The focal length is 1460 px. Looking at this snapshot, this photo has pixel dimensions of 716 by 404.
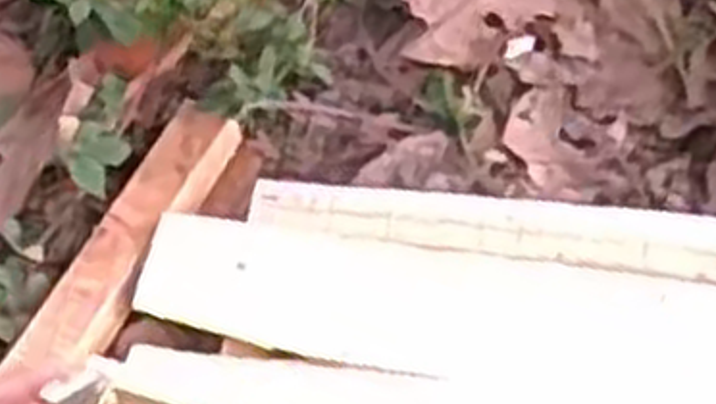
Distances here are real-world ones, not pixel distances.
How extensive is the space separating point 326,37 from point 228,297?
19.4cm

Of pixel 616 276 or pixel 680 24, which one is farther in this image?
pixel 680 24

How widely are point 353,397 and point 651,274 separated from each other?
16.1 centimetres

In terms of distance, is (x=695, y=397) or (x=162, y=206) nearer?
(x=695, y=397)

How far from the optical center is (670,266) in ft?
2.417

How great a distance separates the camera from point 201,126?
31.32 inches

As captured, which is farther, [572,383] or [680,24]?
[680,24]

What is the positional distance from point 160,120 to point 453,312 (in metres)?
0.209

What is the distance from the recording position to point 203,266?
2.461ft

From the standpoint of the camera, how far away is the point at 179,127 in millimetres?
800

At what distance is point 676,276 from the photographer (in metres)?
0.735

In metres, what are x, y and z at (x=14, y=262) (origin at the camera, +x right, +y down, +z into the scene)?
(-0.180, 0.032, 0.762)

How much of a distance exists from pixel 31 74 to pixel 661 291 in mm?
381

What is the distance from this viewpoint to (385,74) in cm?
85.4

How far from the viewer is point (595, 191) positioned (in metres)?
0.792

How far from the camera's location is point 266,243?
2.479 ft

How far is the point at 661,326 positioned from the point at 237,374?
0.694ft

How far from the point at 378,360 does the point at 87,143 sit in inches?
7.56

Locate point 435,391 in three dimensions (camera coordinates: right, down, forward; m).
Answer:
(0.039, 0.095, 0.742)

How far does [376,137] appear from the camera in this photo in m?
0.830

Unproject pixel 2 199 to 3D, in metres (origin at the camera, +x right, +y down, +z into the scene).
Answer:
(-0.192, -0.001, 0.784)
